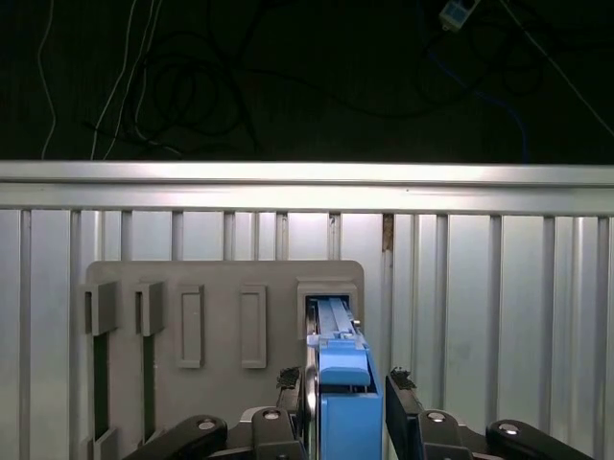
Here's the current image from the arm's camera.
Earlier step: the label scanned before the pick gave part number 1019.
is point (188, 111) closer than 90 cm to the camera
no
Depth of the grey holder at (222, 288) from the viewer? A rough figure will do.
approx. 28 cm
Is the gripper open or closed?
The gripper is partly open, with its two fingers apart on either side of a blue object.
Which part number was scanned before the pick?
Part number 1019.
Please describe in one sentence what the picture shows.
A black two-fingered gripper is positioned around a blue object at a slotted grey holder on a ribbed metal surface, with loose cables on a dark area beyond.
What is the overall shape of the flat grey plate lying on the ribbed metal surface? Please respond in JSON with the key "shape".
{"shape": "rectangle with rounded corners"}
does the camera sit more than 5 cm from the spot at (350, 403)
yes
